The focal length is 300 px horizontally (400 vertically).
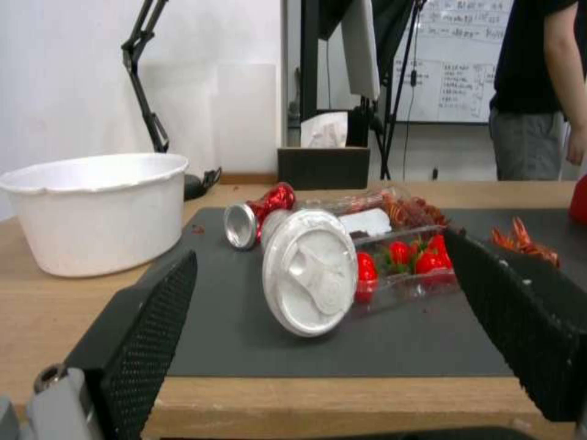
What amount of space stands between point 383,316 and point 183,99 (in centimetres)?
72.0

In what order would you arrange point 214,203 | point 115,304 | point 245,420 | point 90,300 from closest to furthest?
1. point 115,304
2. point 245,420
3. point 90,300
4. point 214,203

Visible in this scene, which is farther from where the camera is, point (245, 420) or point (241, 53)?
point (241, 53)

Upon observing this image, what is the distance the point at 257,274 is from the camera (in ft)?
1.316

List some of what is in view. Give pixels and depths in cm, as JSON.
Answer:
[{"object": "cup lid", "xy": [310, 272], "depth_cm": 26.5}]

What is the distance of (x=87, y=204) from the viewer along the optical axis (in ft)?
1.194

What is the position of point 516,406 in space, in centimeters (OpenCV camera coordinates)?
(17.4, 10.7, 22.8)

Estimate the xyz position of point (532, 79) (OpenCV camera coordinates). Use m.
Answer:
(0.910, -0.406, 1.111)

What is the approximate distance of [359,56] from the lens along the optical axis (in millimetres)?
1335

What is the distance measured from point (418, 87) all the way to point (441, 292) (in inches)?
98.84

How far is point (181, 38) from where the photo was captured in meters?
0.784

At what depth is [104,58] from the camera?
0.798 meters

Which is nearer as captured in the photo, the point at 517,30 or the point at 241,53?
the point at 241,53

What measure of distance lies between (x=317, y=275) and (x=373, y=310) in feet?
0.320

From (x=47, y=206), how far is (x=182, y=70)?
529mm

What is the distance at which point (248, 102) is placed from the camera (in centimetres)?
81.5

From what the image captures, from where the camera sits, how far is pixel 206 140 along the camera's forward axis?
843 mm

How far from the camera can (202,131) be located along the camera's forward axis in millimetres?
838
